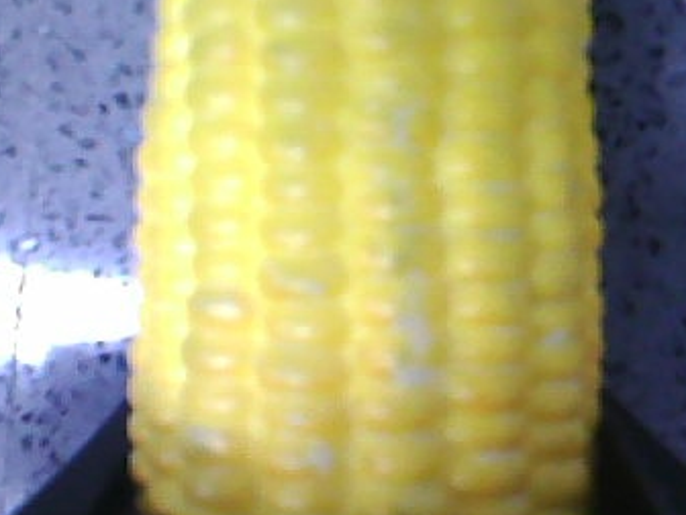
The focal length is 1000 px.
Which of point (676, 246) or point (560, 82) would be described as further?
point (676, 246)

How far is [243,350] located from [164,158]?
0.019 meters

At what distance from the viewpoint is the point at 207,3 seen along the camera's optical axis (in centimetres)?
8.6

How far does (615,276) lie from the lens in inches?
5.58

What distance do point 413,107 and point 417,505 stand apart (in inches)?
1.26

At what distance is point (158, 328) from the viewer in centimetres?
8.8

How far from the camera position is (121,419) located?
106mm

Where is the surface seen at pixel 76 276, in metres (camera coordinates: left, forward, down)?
(0.038, 0.146, 0.003)

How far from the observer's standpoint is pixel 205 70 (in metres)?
0.085

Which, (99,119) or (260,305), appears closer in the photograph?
(260,305)

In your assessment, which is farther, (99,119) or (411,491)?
(99,119)

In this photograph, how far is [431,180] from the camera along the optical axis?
0.271 ft

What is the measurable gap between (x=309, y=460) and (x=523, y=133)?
1.29 inches

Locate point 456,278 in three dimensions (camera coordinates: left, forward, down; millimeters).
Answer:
(-9, 83, 2)

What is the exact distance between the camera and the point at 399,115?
0.082 meters

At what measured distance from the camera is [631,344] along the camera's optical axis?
14.5 cm

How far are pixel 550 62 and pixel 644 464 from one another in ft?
0.122

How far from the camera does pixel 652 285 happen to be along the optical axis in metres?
0.144

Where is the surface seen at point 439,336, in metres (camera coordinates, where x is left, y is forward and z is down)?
(-0.008, 0.082, 0.006)

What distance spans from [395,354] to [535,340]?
0.043 ft
